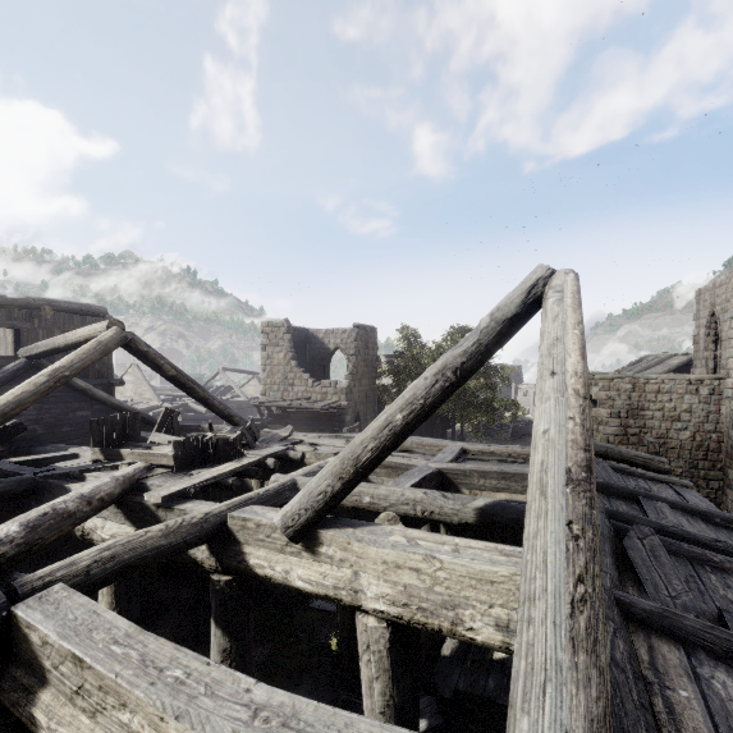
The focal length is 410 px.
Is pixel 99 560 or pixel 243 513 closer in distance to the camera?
pixel 99 560

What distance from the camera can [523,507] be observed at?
217 inches

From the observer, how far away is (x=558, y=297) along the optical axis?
4.73 metres

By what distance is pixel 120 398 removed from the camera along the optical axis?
35668 millimetres

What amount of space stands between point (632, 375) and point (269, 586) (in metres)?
18.1

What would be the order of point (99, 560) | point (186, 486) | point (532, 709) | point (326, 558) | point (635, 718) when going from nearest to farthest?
1. point (532, 709)
2. point (635, 718)
3. point (99, 560)
4. point (326, 558)
5. point (186, 486)

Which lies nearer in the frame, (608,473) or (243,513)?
(243,513)

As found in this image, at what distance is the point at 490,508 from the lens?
18.5 feet

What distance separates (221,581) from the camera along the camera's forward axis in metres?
5.48

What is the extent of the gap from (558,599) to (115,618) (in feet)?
10.8

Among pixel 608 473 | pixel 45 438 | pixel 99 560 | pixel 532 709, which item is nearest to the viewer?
pixel 532 709

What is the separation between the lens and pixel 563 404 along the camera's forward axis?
328 centimetres

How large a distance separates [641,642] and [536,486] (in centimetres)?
154

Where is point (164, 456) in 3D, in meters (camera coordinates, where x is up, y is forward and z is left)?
(-1.67, 7.49, 3.73)

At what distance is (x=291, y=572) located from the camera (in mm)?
4956

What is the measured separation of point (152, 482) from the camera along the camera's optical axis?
6708 mm

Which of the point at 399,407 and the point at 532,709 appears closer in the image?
the point at 532,709

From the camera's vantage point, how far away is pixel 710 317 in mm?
19824

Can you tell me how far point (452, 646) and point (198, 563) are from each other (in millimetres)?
4726

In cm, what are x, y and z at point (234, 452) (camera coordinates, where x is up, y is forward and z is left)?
(-169, 795, 257)

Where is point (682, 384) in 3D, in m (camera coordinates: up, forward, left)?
(-0.85, 18.55, -14.25)

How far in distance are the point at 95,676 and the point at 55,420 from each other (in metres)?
12.2

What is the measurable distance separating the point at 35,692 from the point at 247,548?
2.53 metres
